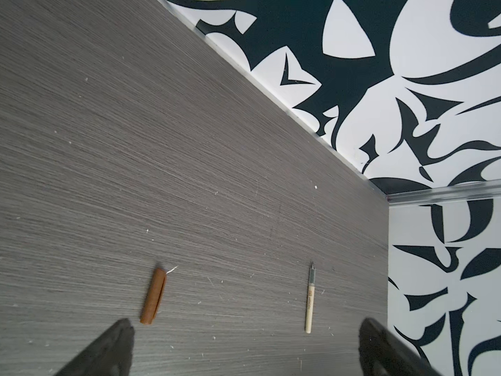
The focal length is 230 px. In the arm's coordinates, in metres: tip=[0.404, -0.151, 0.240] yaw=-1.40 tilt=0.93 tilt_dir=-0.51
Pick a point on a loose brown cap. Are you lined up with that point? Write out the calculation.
Loose brown cap: at (154, 295)
Spot straight below the gripper: (114, 282)
Error right in the image ≈ 0.041 m
Error up in the image ≈ -0.015 m
Image right, in the arm's axes = (cos(yaw), sin(yaw)) = (cos(-1.40), sin(-1.40)) = (0.170, -0.985)
Image up, in the arm's axes = (-sin(yaw), cos(yaw)) = (0.985, 0.170)
Move = error right × image right + error up × image up = 0.041 × (0.170, -0.985) + (-0.015) × (0.985, 0.170) = (-0.008, -0.043) m
Target = tip + move = (0.404, -0.151) + (-0.008, -0.043) = (0.396, -0.194) m
Distance to move = √((-0.008)² + (-0.043)²) = 0.044 m
Lined up (within 0.02 m)? 0.044 ≥ 0.02, so no
